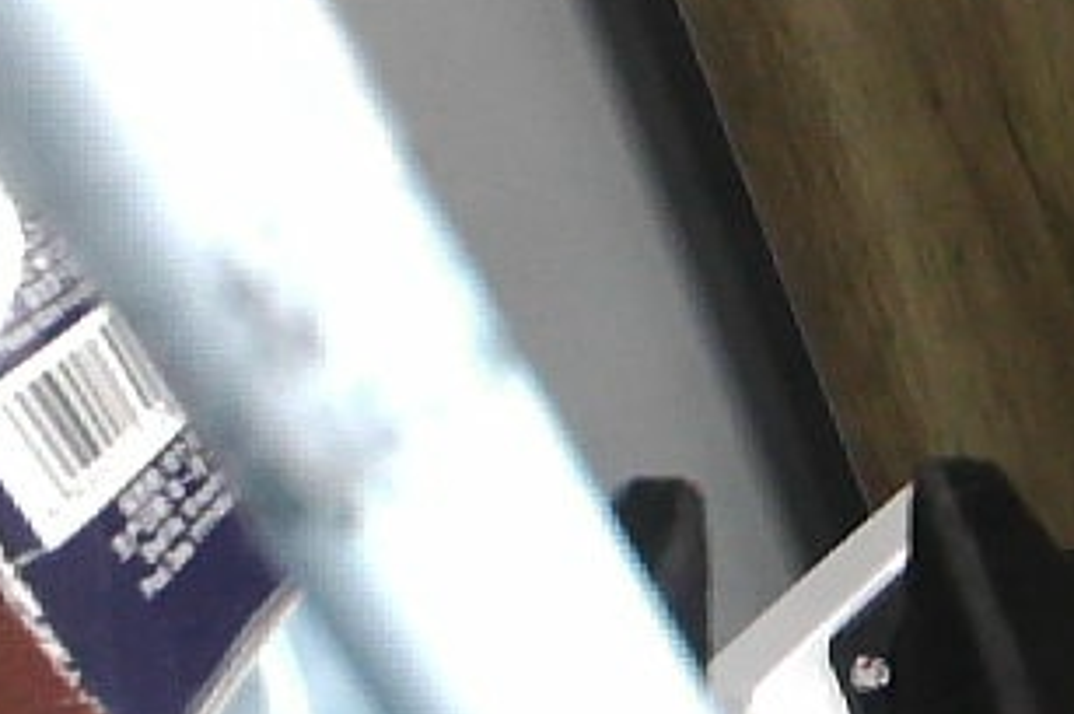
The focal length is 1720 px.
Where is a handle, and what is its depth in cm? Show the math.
Location: (250, 299)
Endpoints: (134, 327), (410, 163)
Span in the image = √((410 - 134)² + (327 - 163)²) = 321 px
Actual span ≈ 1.0 cm
Depth = focal length × actual span / span in the image = 1720 × 1.0 / 321 = 5.4 cm
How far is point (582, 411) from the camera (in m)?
1.28
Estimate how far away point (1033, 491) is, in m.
1.24
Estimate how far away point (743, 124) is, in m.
1.30
